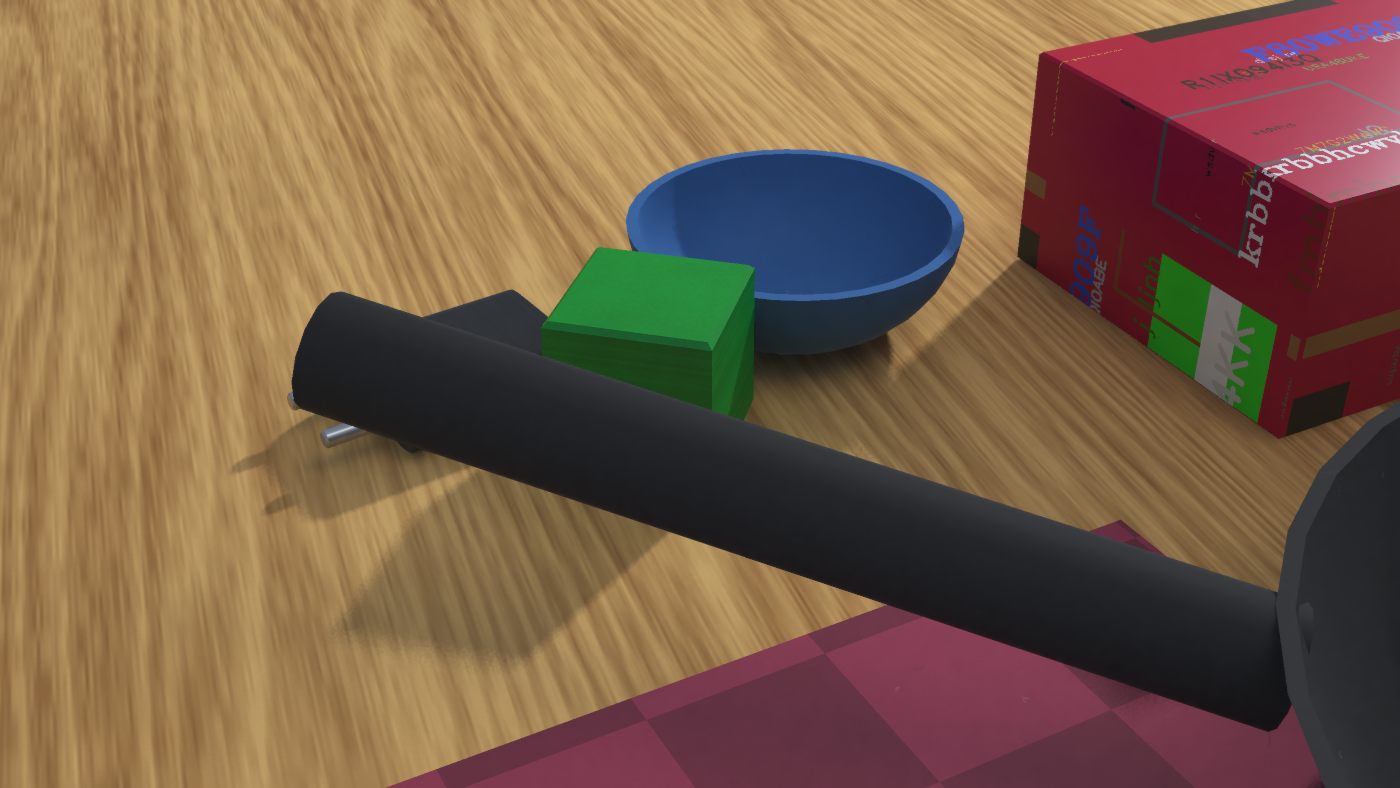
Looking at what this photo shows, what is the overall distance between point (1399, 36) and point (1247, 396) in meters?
0.119

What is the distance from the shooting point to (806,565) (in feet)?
0.898

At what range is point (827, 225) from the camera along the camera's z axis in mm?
456

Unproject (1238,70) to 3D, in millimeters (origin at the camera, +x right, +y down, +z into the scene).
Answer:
(135, -81, 418)

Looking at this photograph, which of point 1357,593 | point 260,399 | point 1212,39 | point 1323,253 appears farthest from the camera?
point 1212,39

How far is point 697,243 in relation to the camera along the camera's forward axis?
0.447 meters

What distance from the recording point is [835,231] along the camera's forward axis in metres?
0.454

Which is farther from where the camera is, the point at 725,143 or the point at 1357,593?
the point at 725,143

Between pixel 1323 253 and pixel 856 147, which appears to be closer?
pixel 1323 253

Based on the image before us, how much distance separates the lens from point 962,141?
0.530 meters

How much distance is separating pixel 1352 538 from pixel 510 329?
0.195 m

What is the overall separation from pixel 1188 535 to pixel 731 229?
0.515ft

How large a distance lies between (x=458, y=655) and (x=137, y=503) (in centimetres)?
9.3

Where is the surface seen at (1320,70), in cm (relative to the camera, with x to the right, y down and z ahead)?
(15.6, -8.1, 41.7)

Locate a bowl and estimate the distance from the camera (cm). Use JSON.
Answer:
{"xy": [808, 239], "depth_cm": 45.6}

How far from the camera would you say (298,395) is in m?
0.286

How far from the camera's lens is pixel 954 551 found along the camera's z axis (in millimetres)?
267

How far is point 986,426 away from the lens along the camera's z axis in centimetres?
39.1
